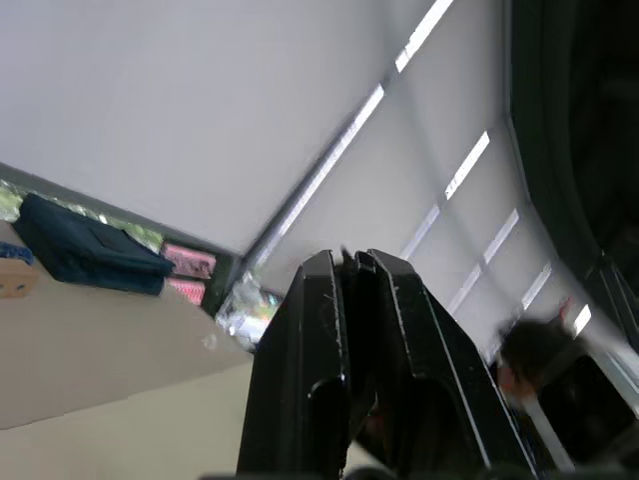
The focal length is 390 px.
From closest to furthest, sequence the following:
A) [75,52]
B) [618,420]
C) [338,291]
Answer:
[338,291] → [618,420] → [75,52]

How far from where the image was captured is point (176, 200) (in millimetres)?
957

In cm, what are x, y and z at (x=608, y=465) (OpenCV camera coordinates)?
(11.9, 9.5, 16.0)

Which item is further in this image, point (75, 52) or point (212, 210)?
point (212, 210)

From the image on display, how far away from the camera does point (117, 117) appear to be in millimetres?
753

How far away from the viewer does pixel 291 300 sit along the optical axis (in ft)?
0.241

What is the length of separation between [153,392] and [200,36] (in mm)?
678

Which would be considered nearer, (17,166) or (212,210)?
(17,166)

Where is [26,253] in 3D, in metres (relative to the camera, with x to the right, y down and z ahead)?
(-0.391, 0.024, 0.523)

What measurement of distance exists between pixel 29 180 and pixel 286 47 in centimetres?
62.9

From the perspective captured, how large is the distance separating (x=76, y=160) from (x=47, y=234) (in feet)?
0.712

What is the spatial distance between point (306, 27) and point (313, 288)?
3.427 feet

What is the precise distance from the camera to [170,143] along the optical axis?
872 mm

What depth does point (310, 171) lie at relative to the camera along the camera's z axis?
126.5 cm

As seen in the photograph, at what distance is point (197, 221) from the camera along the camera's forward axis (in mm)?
1046

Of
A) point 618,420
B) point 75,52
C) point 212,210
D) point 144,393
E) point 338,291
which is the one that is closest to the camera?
point 338,291

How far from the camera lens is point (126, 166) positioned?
818 mm

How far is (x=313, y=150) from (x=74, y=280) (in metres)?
0.823

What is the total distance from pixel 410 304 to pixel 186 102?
888 millimetres

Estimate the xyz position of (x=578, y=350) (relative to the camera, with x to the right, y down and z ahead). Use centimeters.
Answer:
(11.9, 5.3, 17.9)

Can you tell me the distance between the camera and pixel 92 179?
768 millimetres

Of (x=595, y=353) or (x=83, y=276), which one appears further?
(x=83, y=276)

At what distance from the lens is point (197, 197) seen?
39.58 inches
